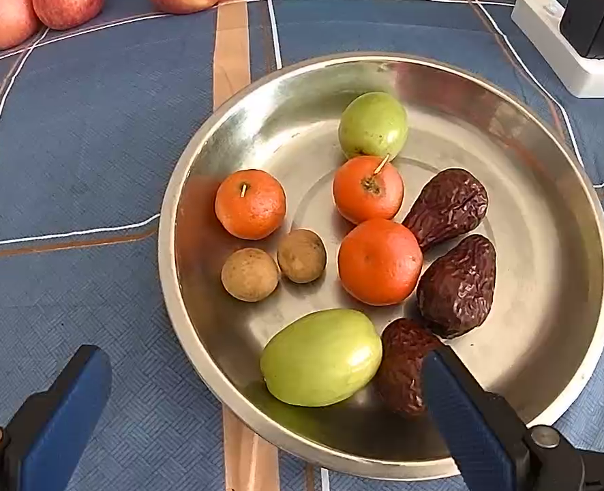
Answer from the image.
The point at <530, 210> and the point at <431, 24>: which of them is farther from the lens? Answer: The point at <431, 24> is the more distant one.
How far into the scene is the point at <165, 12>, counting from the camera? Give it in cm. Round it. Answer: 32 cm, roughly.
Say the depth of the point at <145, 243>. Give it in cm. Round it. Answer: About 22 cm.
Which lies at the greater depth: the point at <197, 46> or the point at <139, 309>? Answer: The point at <197, 46> is deeper.
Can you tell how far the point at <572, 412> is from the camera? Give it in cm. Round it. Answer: Depth: 17 cm.
